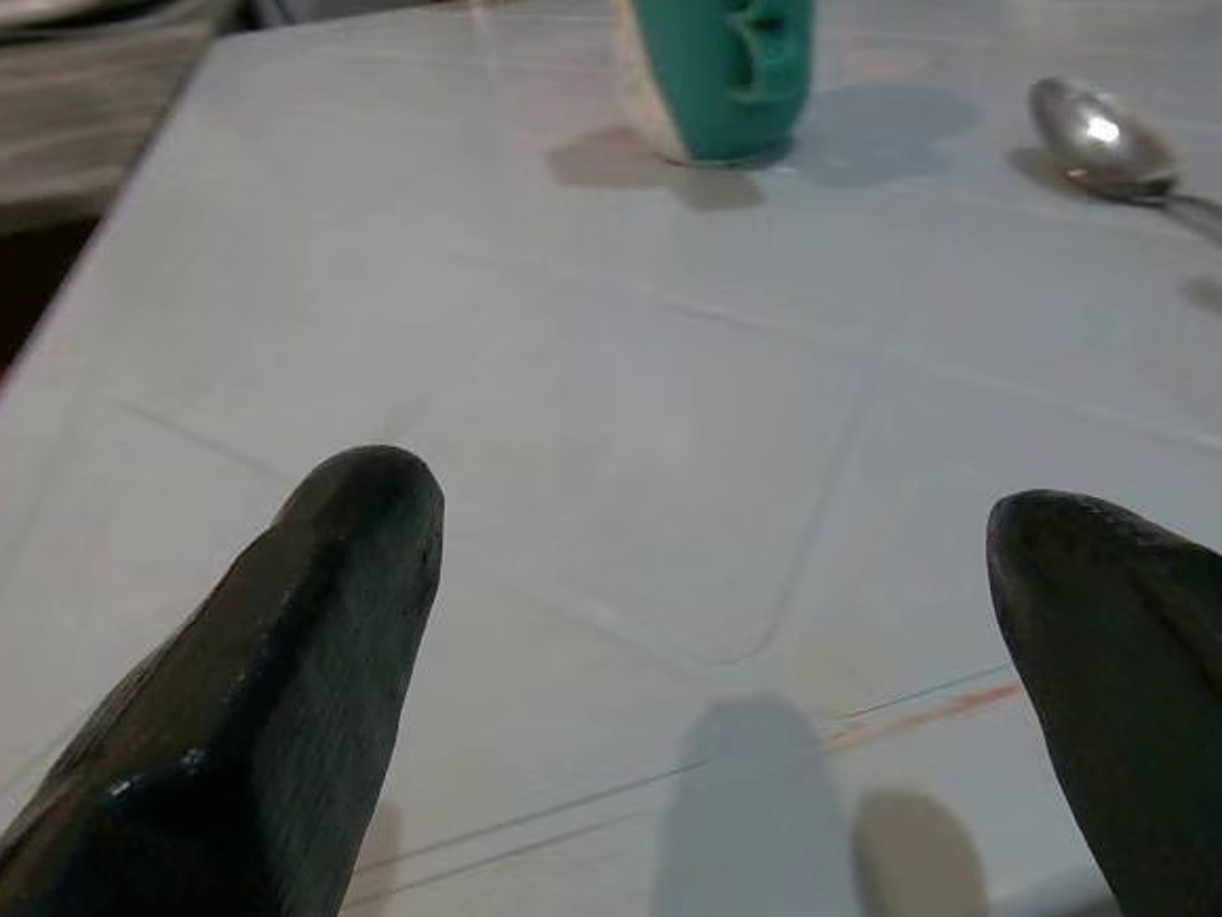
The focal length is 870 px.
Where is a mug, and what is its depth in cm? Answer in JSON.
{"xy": [723, 45], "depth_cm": 29.6}
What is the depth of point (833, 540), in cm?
17.4
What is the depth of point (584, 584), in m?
0.168
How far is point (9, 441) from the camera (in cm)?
22.3
